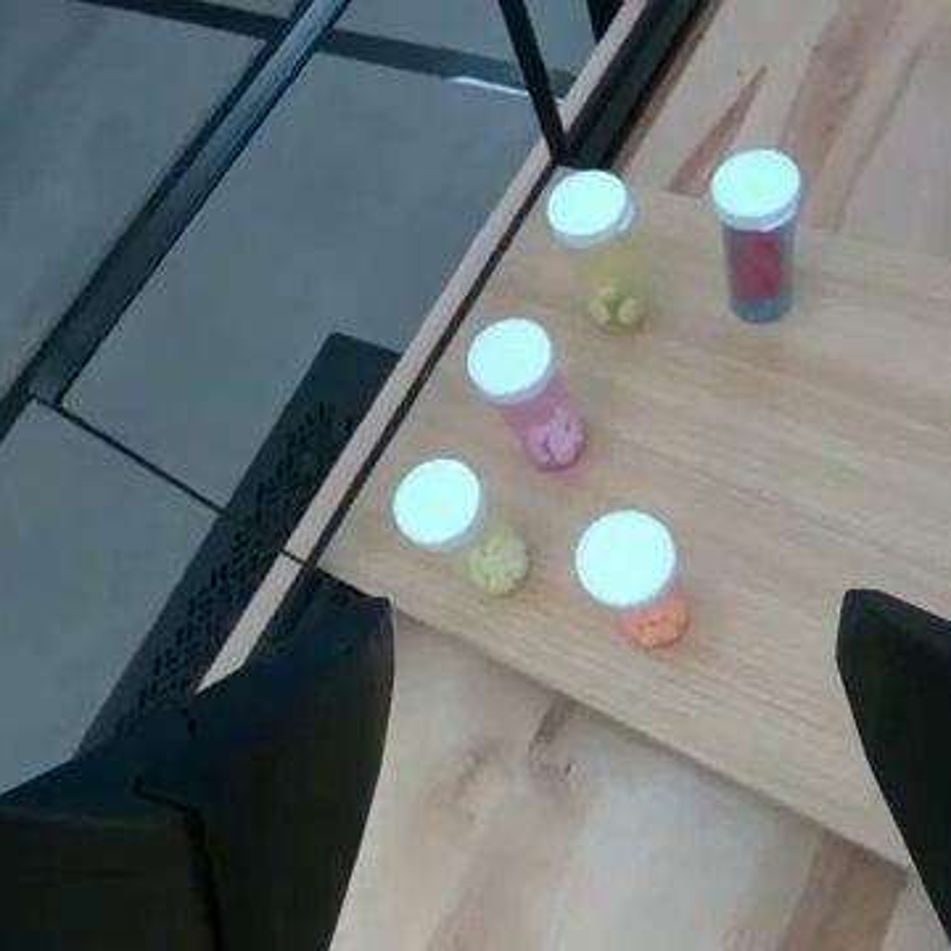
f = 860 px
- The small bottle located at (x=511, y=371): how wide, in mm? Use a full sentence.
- The span of the small bottle located at (x=511, y=371) from edge to edge is 21 mm.
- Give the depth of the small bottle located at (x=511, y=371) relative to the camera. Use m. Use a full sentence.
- The range from the camera to the small bottle located at (x=511, y=371) is 0.256 m.
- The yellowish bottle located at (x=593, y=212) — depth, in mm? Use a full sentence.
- The yellowish bottle located at (x=593, y=212) is at a depth of 273 mm.
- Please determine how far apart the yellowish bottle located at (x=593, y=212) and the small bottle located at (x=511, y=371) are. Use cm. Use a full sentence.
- The distance of the yellowish bottle located at (x=593, y=212) from the small bottle located at (x=511, y=371) is about 6.1 cm.
